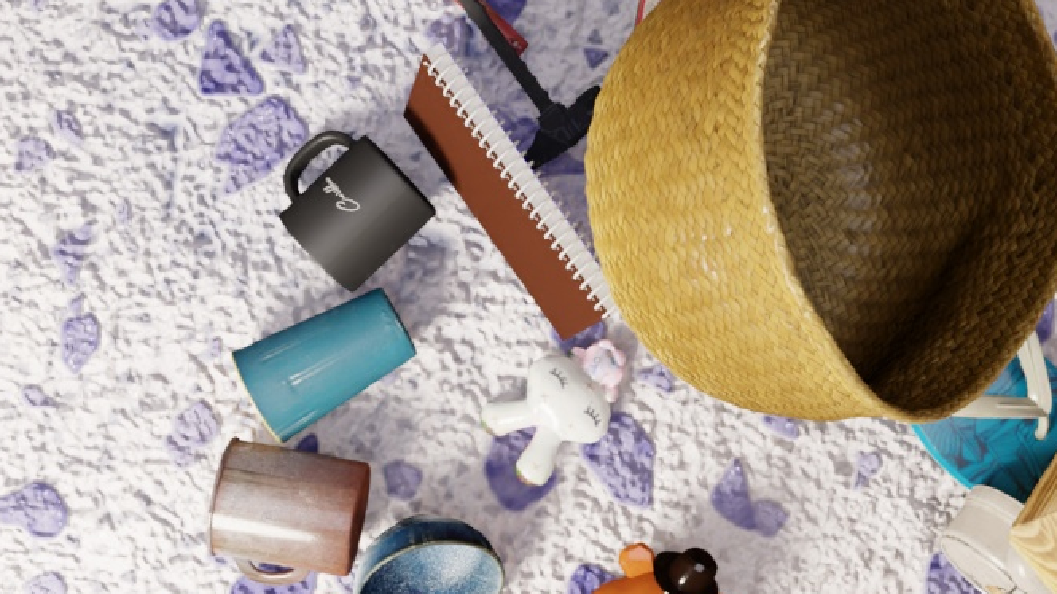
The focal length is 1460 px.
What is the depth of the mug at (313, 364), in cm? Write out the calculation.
Edges: (252, 403), (404, 325)
True size ≈ 12.7 cm
Size in the image = sqrt((404 - 252)^2 + (403 - 325)^2) = 171 px
Distance = focal length * true size / size in the image = 1460 * 12.7 / 171 = 108.4 cm
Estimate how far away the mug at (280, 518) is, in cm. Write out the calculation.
Edges: (211, 503), (362, 531)
True size ≈ 11.6 cm
Size in the image = sqrt((362 - 211)^2 + (531 - 503)^2) = 154 px
Distance = focal length * true size / size in the image = 1460 * 11.6 / 154 = 110.0 cm
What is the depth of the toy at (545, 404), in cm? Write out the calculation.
Edges: (494, 435), (610, 341)
True size ≈ 11.3 cm
Size in the image = sqrt((610 - 494)^2 + (435 - 341)^2) = 149 px
Distance = focal length * true size / size in the image = 1460 * 11.3 / 149 = 110.7 cm
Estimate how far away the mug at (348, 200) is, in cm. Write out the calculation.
Edges: (297, 151), (394, 254)
True size ≈ 10.5 cm
Size in the image = sqrt((394 - 297)^2 + (254 - 151)^2) = 141 px
Distance = focal length * true size / size in the image = 1460 * 10.5 / 141 = 108.7 cm
